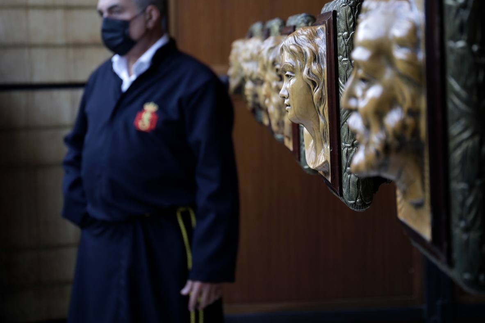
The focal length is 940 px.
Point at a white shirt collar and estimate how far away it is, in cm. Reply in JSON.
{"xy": [137, 64], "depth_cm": 276.6}
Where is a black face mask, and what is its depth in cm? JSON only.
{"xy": [117, 35], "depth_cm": 275.4}
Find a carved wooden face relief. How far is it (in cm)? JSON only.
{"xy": [389, 95], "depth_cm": 138.9}
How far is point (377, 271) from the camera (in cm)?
362.0
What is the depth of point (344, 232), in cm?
359.2
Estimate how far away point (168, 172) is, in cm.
267.8
